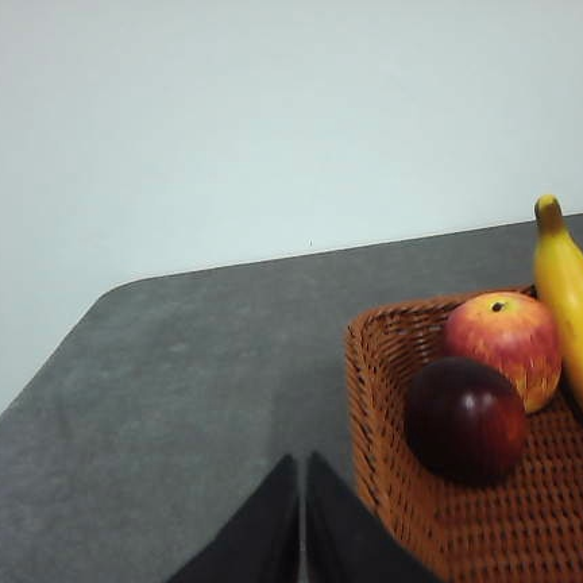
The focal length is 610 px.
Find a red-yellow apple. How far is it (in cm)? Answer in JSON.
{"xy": [501, 329], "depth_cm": 35.0}
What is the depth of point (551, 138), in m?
0.683
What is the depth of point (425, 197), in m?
0.713
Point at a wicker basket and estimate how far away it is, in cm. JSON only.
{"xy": [560, 552], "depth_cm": 28.6}
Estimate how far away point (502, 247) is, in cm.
66.9
